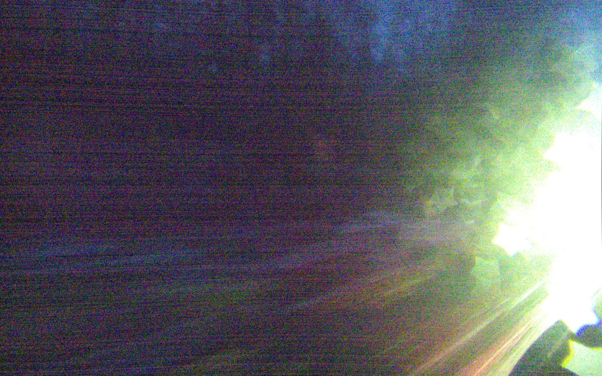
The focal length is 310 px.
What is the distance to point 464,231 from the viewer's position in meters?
7.38

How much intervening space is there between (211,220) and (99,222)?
6.24 ft

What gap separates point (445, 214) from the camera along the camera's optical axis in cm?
881

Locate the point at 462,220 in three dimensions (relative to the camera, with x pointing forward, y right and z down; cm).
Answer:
(820, 434, 91)

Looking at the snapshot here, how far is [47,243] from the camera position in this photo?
11.9 feet

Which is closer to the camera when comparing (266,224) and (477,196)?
(266,224)

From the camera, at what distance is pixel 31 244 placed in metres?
3.58

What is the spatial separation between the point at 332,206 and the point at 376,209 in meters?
2.15

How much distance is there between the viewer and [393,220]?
8.27 metres

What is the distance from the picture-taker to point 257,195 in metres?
9.93

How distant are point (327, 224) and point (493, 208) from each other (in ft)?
20.6

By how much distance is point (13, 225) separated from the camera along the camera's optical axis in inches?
168

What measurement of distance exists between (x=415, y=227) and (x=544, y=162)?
31.1 m

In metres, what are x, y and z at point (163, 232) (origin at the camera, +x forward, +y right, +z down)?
(4.79, -2.05, 0.71)

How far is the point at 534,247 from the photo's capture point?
6.85 m

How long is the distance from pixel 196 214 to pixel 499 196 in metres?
13.0

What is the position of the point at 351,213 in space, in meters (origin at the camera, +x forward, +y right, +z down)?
(8.49, 1.48, 0.76)

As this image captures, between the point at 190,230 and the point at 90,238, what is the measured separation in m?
1.46

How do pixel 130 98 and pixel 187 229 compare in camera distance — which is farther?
pixel 130 98

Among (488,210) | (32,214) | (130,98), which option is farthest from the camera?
(488,210)

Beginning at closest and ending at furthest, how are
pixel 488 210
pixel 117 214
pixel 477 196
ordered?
1. pixel 117 214
2. pixel 488 210
3. pixel 477 196

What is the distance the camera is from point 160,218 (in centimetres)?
561

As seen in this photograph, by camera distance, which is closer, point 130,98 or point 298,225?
point 130,98
